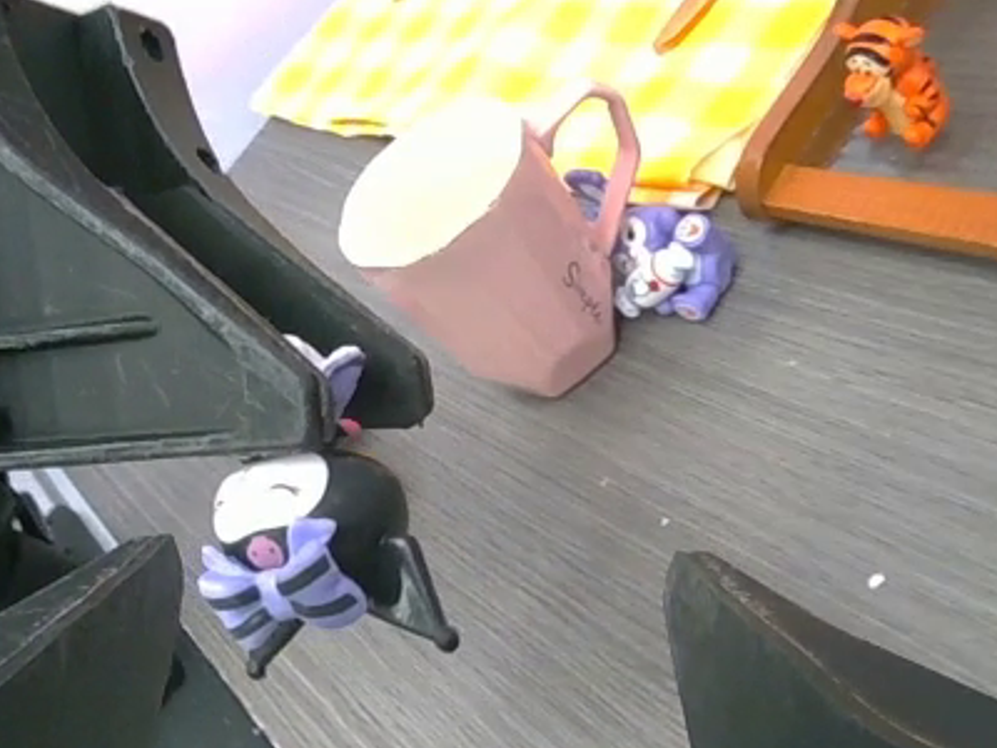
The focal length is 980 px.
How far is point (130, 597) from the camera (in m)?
0.13
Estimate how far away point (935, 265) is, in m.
0.35
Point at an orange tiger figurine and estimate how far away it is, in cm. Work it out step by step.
Pixel: (893, 81)
Edges: (868, 22), (916, 147)
Apparent size = √((916 − 868)² + (147 − 22)²) = 134 px
Real size ≈ 4.9 cm
Distance from the camera = focal length × real size / apparent size = 980 × 4.9 / 134 = 35.8 cm
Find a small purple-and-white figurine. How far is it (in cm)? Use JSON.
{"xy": [671, 255], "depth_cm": 38.4}
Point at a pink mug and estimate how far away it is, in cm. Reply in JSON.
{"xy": [467, 230], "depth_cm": 34.0}
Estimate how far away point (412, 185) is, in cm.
37.7
